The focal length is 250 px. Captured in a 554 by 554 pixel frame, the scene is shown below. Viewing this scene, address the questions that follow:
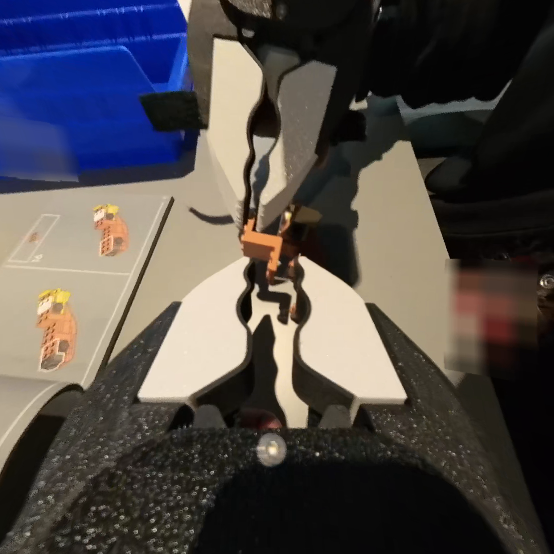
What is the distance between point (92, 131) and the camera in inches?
9.43

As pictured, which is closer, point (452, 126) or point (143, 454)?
point (143, 454)

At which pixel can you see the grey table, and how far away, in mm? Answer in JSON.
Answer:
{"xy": [184, 228], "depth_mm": 232}

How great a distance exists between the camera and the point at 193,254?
216mm

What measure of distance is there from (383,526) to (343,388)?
27 mm

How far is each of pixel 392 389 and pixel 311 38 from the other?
158mm

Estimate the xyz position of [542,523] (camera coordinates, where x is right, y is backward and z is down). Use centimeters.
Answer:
(16.4, -15.2, 15.3)

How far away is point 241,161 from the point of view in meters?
0.14

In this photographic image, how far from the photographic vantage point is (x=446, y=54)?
0.764 feet

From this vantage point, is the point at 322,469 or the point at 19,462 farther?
the point at 19,462

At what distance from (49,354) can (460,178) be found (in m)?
0.38

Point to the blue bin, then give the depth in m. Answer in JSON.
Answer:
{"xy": [75, 80], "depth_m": 0.201}

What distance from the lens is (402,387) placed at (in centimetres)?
6.4

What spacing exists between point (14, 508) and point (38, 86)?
0.29 metres

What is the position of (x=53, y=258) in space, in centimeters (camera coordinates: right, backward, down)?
(-19.4, -21.5, -1.5)

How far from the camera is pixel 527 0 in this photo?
209mm

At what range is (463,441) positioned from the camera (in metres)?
0.05

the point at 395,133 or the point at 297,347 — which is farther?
the point at 395,133

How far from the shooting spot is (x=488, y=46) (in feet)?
0.76
